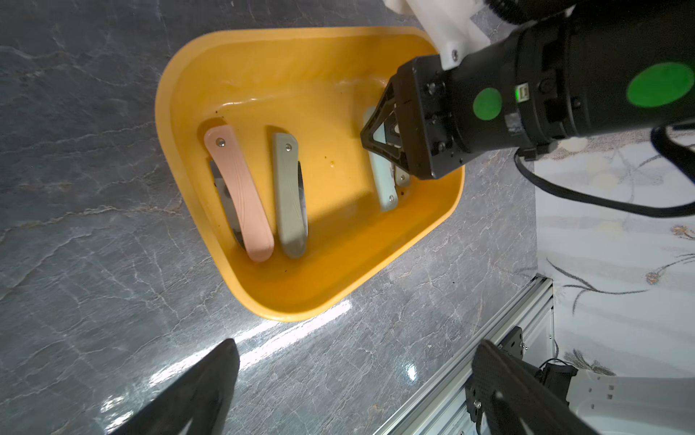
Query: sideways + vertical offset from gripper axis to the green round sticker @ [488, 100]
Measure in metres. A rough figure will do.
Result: It's 0.07 metres to the right and 0.08 metres up in the gripper's frame.
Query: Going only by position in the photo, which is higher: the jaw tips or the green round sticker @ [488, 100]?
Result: In the photo, the green round sticker @ [488, 100] appears higher than the jaw tips.
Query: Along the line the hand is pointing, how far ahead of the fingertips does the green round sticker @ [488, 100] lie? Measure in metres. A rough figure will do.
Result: The green round sticker @ [488, 100]: 0.08 metres.
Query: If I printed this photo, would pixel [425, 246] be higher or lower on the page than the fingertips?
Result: Pixel [425, 246] is higher in the photo.
